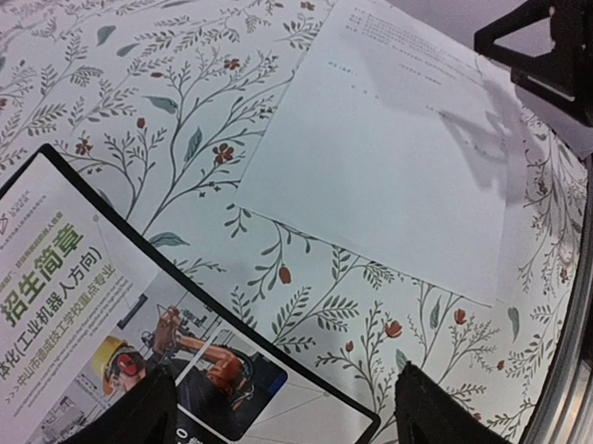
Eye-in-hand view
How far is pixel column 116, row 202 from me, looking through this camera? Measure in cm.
Approx. 20.2 cm.
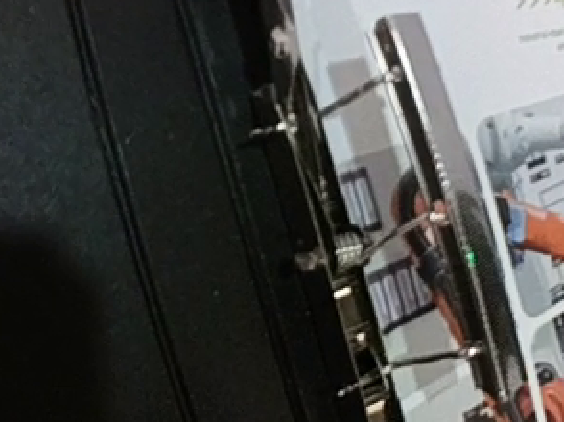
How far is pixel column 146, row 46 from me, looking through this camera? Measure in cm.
Approx. 11.0 cm.
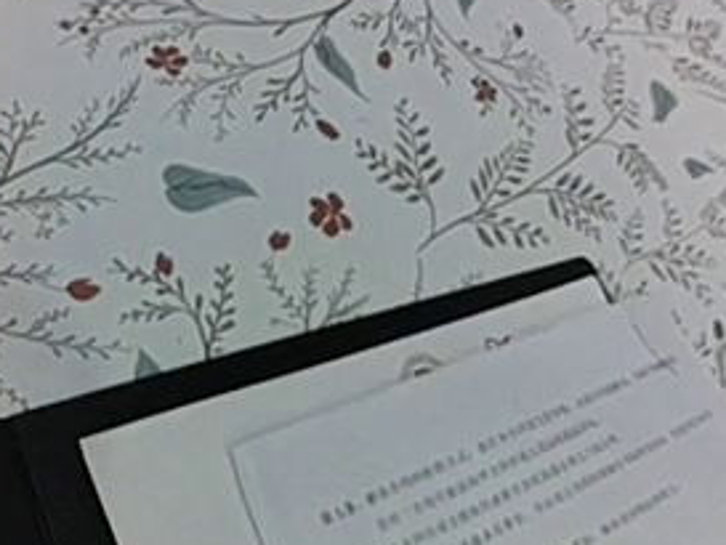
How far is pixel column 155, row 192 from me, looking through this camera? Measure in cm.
Approx. 29.0 cm.
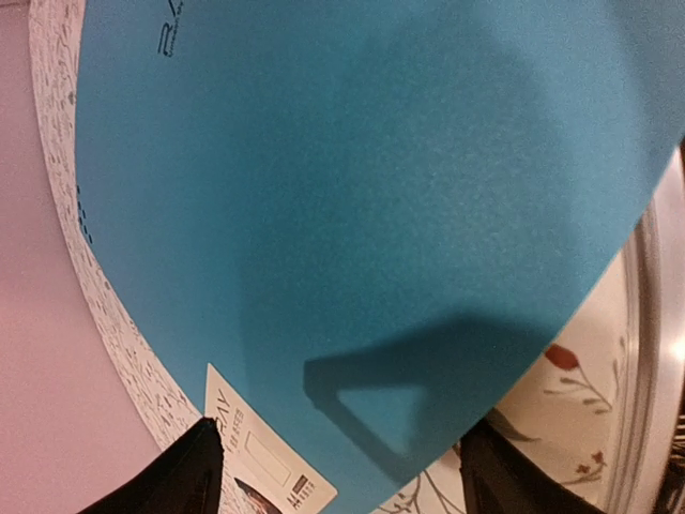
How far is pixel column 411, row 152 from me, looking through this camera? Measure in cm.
Approx. 7.6 cm.
